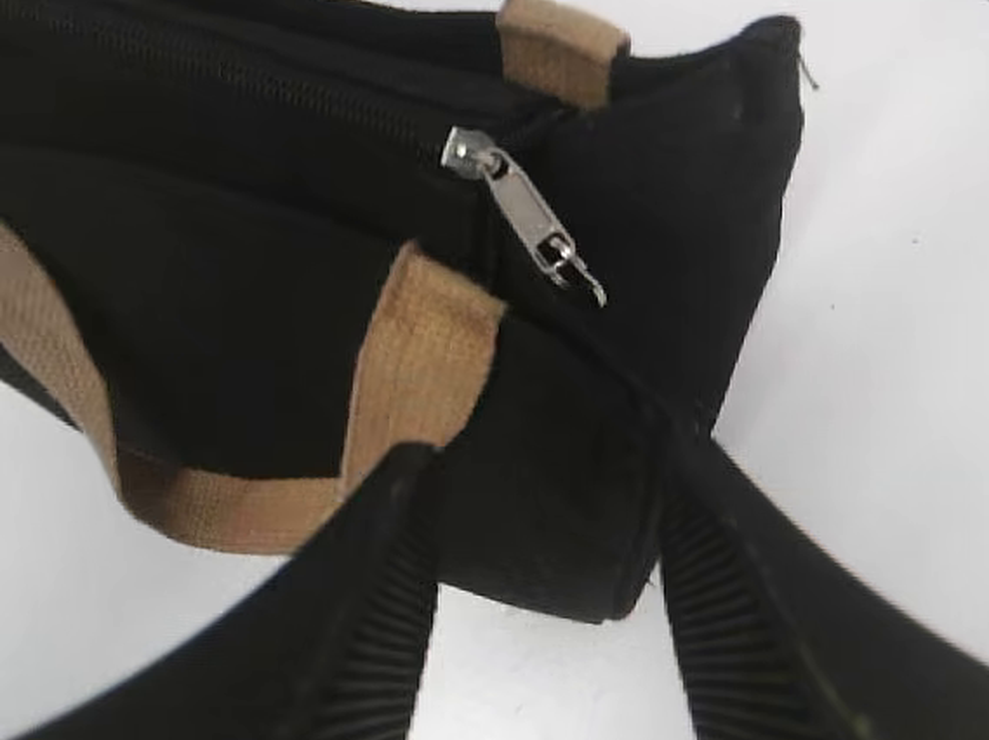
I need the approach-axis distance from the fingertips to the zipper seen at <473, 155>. The remaining forward travel before the fingers are even with the zipper seen at <473, 155> is 0.048 m.
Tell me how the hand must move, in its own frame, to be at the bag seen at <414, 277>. In the gripper's own frame, the offset from the fingertips to the bag seen at <414, 277> is 0.023 m to the left, 0.020 m up and 0.041 m forward.
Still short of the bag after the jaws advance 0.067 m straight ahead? No
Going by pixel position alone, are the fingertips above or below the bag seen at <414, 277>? The fingertips appear below the bag seen at <414, 277> in the photo.
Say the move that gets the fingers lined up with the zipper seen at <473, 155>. In the plane normal to the approach direction, the tool must move to align with the zipper seen at <473, 155> by 0.013 m to the left and 0.040 m up.
